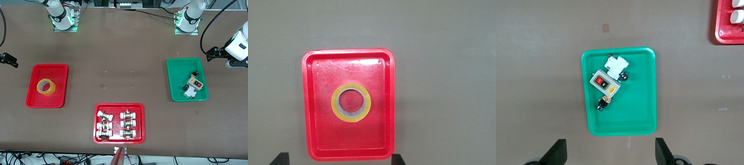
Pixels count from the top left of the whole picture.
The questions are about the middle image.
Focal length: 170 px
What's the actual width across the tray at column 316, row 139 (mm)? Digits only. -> 263
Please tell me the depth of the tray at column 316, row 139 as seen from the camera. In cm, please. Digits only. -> 54.6
